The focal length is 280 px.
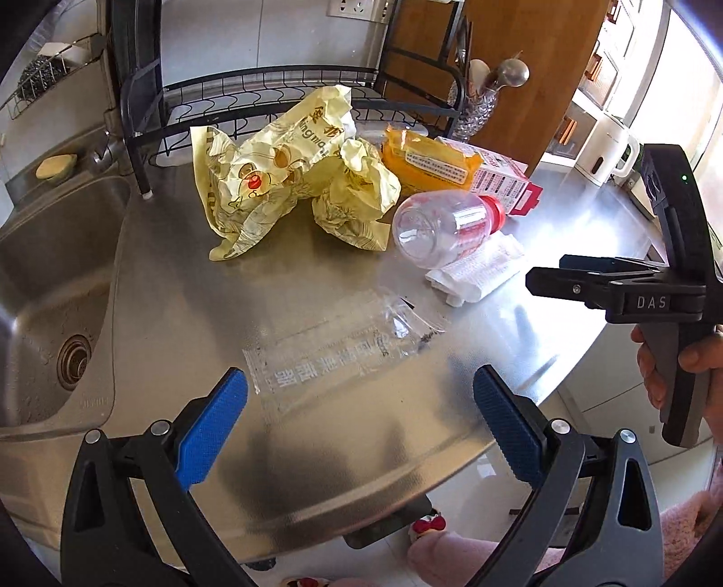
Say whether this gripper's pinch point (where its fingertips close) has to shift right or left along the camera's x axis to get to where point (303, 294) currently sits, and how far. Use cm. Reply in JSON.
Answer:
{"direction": "left", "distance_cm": 4.1}

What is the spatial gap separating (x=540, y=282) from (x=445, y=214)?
0.267 ft

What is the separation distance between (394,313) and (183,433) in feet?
0.517

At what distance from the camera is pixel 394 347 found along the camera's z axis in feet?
0.596

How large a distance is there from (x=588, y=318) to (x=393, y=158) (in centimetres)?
27.4

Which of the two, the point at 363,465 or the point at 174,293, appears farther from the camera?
the point at 174,293

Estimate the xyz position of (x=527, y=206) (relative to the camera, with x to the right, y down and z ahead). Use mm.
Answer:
(211, -108, 299)

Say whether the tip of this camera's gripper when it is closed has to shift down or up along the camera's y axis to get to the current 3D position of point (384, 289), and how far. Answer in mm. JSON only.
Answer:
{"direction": "up", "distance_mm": 36}

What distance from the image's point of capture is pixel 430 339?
190mm

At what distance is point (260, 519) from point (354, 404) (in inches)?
3.55

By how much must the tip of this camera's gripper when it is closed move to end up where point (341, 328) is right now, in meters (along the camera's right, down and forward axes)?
(-0.013, -0.010, 0.053)

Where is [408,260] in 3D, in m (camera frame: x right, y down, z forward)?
(0.039, -0.026, 0.231)

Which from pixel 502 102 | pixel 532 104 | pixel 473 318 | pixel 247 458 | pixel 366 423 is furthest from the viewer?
pixel 502 102

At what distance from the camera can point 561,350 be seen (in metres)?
0.204

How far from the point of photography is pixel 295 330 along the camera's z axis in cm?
17.6

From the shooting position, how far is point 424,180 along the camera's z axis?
0.776 feet

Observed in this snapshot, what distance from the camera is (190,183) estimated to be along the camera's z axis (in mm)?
248

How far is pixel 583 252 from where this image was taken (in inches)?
12.51

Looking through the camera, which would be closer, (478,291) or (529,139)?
(478,291)

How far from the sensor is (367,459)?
0.136 m

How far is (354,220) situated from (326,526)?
20.6cm

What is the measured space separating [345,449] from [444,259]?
5.73 inches

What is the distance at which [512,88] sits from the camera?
0.315 meters

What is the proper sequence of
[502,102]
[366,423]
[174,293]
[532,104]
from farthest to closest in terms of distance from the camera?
[502,102]
[532,104]
[174,293]
[366,423]

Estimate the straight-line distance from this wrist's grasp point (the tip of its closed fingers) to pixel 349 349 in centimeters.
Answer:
4.6

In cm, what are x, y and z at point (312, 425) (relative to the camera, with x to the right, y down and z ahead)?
(-2.8, 7.6, 14.3)

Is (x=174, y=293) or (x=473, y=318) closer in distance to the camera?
(x=174, y=293)
